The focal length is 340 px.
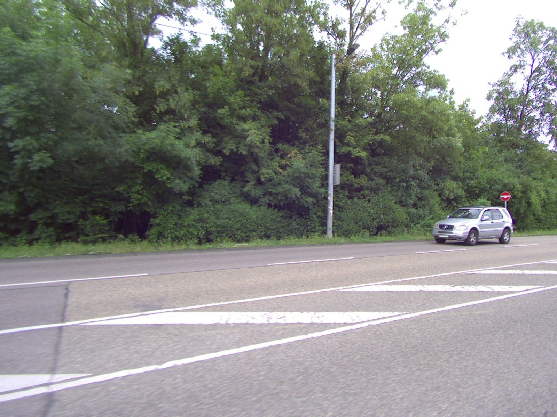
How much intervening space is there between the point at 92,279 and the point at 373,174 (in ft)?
47.0

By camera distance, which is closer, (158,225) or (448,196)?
(158,225)

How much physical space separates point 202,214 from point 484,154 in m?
20.7

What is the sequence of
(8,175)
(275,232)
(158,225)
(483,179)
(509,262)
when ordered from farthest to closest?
(483,179) > (275,232) > (158,225) > (8,175) > (509,262)

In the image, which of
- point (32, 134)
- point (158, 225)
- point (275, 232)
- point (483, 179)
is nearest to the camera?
point (32, 134)

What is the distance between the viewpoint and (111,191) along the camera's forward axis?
40.6 feet

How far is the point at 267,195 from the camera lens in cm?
1465

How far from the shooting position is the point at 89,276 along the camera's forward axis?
24.9 feet

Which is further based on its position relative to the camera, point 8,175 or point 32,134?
point 8,175

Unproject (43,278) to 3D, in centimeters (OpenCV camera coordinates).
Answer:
(-494, 143, 749)

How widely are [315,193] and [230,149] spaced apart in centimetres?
417

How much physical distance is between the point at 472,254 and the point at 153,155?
10.8 meters

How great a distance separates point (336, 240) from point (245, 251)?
482 cm

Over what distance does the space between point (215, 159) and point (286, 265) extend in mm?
6080

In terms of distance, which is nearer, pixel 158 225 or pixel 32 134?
pixel 32 134

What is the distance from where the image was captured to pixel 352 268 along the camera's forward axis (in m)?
8.24

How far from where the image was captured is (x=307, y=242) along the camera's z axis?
1387 centimetres

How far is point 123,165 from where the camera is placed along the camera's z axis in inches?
476

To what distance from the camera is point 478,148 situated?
75.7 feet

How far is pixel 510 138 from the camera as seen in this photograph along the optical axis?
99.6 ft

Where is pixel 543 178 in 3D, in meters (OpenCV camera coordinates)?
(20.84, -2.25, 25.91)

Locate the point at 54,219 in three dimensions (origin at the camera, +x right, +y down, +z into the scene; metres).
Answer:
(-7.33, 0.36, 11.66)

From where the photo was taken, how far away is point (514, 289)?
6.26m
